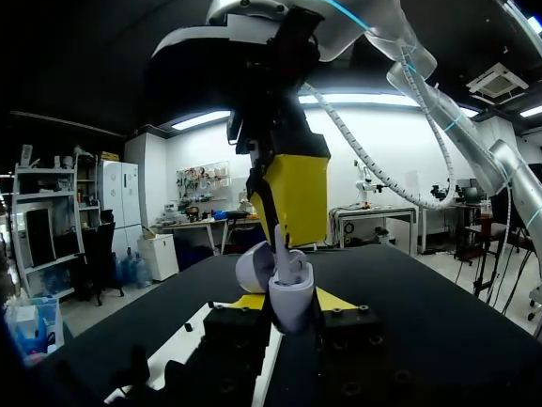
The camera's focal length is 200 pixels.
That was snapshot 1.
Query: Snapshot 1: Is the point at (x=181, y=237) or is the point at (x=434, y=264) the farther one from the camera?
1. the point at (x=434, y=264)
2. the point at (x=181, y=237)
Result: 2. the point at (x=181, y=237)
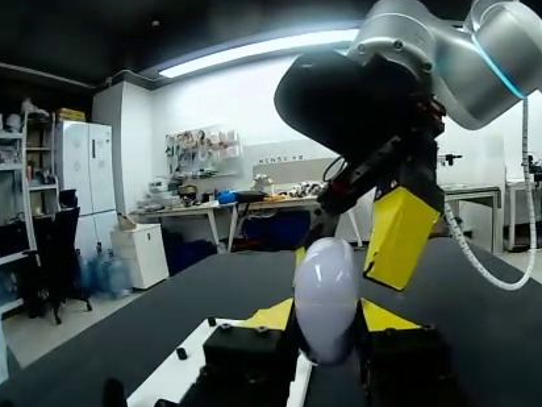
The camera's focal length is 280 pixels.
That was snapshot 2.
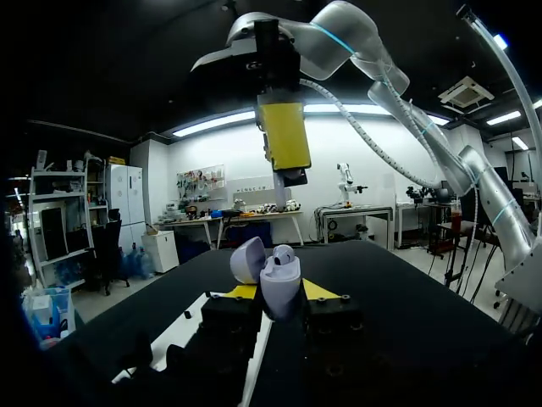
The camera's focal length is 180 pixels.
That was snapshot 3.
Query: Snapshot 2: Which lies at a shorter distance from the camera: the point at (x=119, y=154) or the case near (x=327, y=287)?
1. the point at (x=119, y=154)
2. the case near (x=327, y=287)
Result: 2. the case near (x=327, y=287)
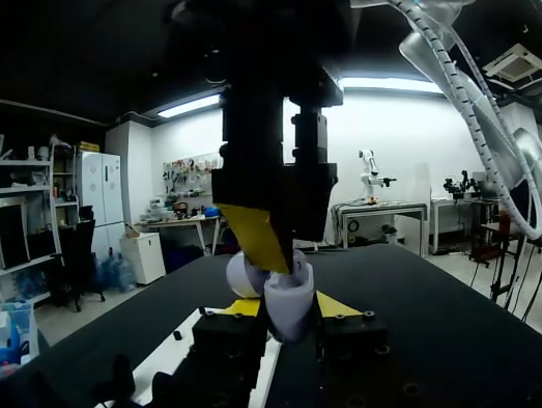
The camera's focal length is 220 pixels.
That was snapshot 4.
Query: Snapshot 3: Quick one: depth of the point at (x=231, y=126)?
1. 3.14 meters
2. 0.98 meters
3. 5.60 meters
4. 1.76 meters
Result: 1. 3.14 meters
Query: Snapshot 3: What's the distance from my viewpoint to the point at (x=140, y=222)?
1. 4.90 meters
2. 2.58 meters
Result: 2. 2.58 meters
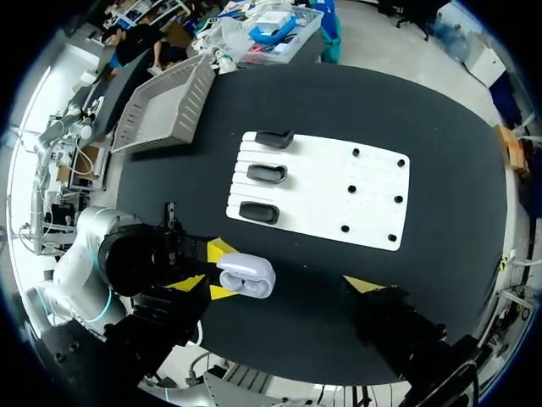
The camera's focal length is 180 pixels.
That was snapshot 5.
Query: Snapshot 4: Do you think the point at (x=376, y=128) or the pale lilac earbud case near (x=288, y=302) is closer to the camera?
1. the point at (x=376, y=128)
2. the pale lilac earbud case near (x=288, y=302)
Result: 2. the pale lilac earbud case near (x=288, y=302)
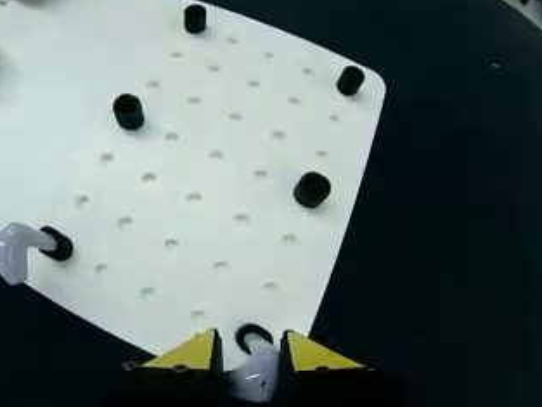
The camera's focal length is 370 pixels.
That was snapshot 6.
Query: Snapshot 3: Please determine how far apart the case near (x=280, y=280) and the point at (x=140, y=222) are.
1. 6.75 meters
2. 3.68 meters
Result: 2. 3.68 meters
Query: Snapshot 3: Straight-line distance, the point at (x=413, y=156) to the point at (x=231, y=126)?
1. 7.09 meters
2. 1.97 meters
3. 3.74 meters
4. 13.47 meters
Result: 3. 3.74 meters
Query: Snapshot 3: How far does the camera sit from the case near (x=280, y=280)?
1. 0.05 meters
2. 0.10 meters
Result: 2. 0.10 meters
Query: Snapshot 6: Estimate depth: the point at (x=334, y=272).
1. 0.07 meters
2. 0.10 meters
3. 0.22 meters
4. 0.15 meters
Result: 4. 0.15 meters
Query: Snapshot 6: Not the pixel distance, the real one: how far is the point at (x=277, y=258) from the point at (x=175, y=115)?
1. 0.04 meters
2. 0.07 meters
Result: 2. 0.07 meters
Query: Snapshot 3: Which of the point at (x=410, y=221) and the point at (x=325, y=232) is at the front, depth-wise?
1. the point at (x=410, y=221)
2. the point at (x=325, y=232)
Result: 2. the point at (x=325, y=232)
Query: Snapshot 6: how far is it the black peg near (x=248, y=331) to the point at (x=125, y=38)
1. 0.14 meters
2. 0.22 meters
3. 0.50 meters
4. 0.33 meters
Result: 1. 0.14 meters
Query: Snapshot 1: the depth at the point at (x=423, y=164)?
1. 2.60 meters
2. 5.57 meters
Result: 1. 2.60 meters
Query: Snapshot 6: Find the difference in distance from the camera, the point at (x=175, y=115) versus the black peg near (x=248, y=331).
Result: 0.03 meters
